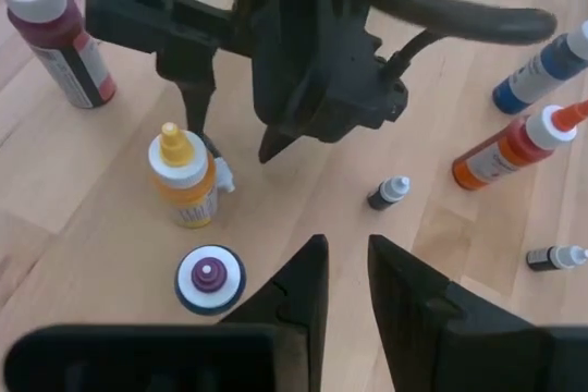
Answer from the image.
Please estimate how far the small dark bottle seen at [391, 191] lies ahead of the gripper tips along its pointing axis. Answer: ~14.7 cm.
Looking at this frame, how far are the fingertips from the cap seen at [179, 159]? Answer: ~9.3 cm.
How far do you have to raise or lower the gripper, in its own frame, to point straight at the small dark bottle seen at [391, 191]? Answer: Down by 3.3 cm.
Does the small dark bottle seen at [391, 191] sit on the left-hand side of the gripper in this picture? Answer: No.
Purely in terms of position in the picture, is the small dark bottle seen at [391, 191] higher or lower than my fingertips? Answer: Higher.
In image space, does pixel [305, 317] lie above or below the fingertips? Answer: Below.
